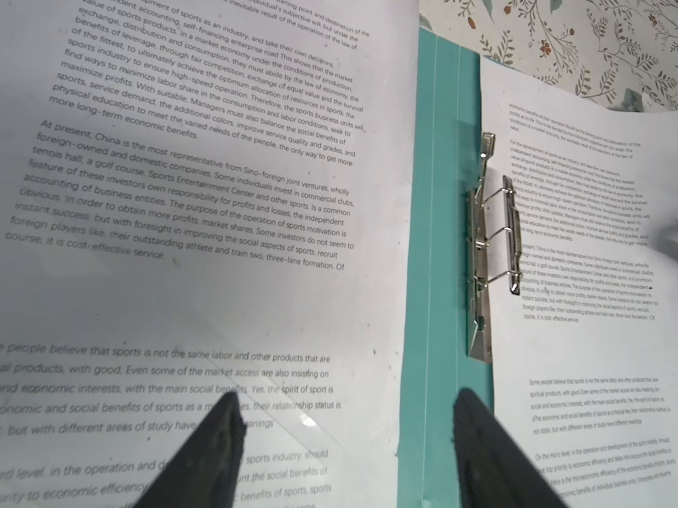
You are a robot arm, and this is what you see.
**Question:** Seen from the wrist camera, if a straight sideways move brings the gripper against the metal clip, which side of the metal clip, right or left, stays untouched?
**Answer:** right

**Question:** Suppose someone nudged the metal clip closer to the gripper. In the camera's view, would it shift left or right?
**Answer:** left

